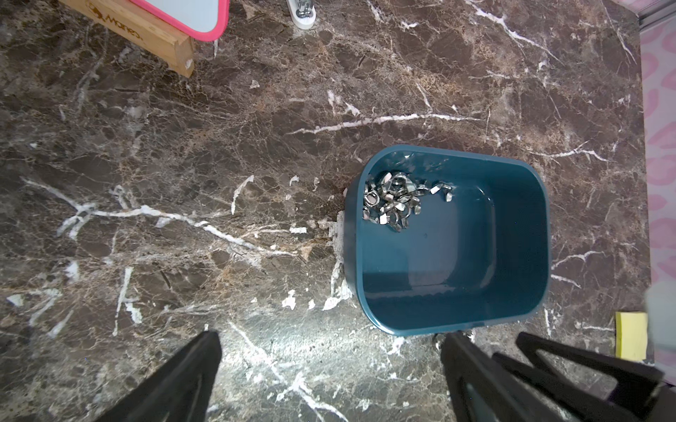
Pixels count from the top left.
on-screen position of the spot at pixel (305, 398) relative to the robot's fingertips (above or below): Below.
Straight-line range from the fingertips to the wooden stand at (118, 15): 0.244 meters.
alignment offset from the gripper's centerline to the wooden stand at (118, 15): Left by 0.149 meters / up by 0.128 meters.
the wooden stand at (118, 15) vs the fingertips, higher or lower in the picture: Higher.
